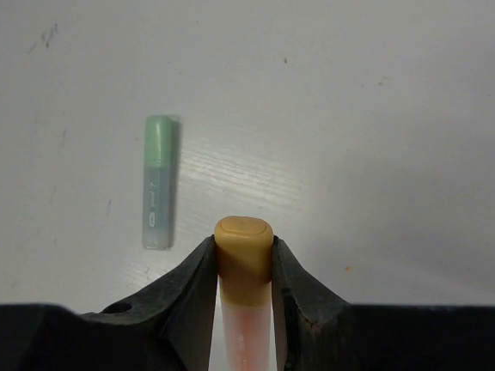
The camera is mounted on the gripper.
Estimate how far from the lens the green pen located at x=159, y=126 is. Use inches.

Depth: 11.5 in.

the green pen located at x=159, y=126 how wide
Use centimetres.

The green pen located at x=159, y=126: about 2.3 cm.

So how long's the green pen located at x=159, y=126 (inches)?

4.6 in or so.

